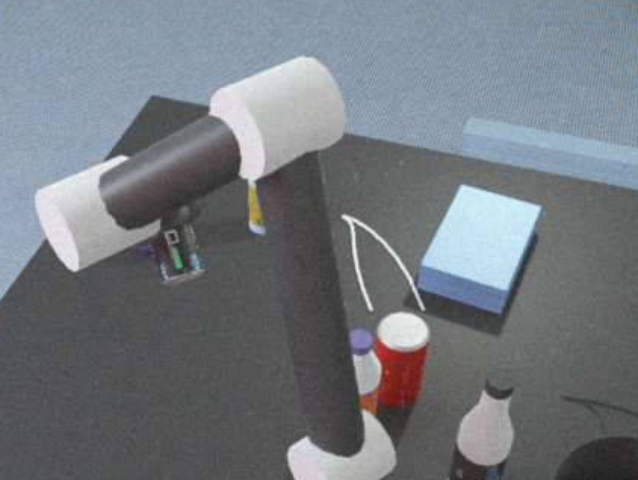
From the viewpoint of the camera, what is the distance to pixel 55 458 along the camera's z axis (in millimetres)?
1165

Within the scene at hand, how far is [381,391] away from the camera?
4.030ft

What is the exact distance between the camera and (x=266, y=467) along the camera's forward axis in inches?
45.93

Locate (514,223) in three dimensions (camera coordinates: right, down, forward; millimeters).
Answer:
(301, -25, 1457)

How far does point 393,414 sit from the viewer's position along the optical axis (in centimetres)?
123.6

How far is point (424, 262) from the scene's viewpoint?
1.384 m

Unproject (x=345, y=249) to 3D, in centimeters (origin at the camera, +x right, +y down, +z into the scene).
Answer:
(4.1, 1.4, 147.4)

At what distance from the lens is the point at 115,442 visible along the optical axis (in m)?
1.185

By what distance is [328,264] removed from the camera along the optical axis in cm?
86.3

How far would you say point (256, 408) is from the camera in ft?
4.053

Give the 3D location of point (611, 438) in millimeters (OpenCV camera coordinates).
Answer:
(339, 229, 1082)

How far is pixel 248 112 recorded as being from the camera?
0.763 m
